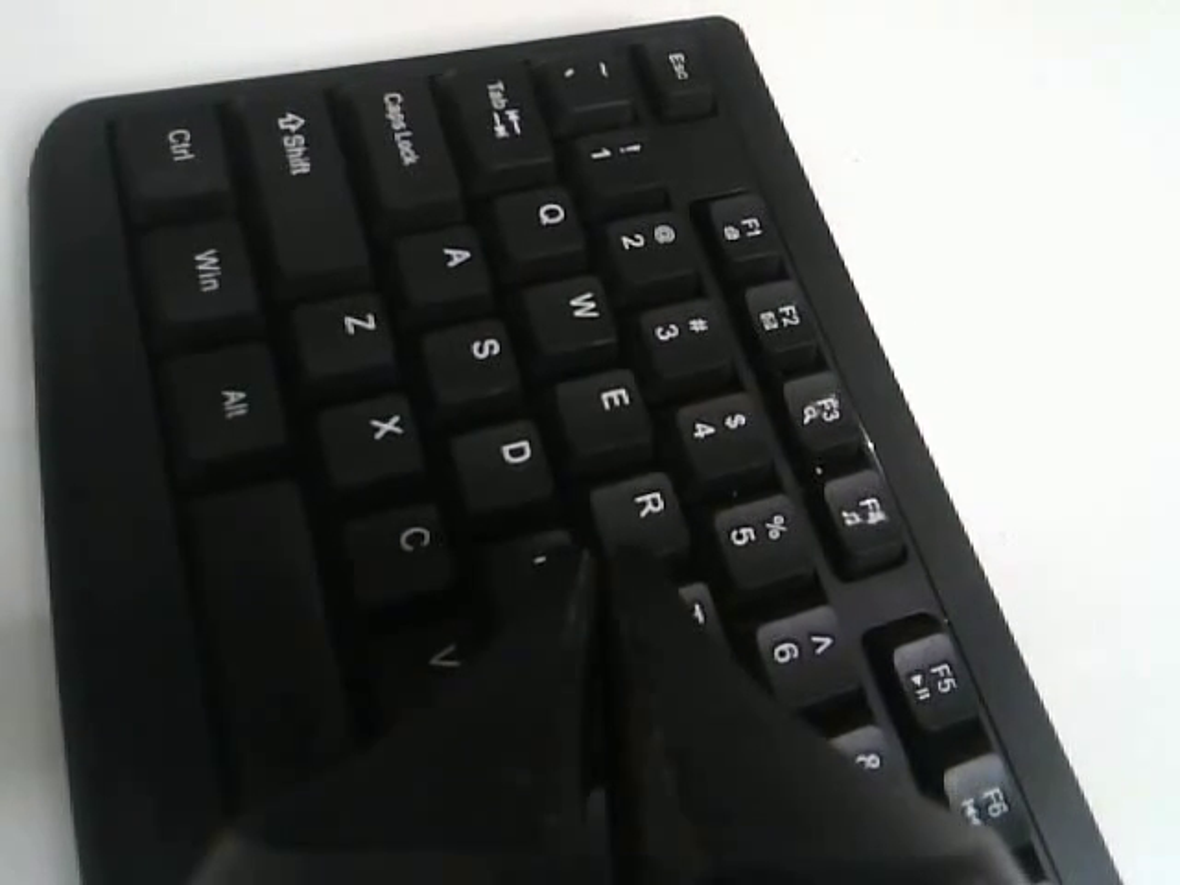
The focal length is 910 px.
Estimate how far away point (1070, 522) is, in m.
0.185
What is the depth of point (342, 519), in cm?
14.1
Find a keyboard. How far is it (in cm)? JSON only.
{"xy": [240, 295], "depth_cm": 15.0}
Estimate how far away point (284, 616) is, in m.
0.134
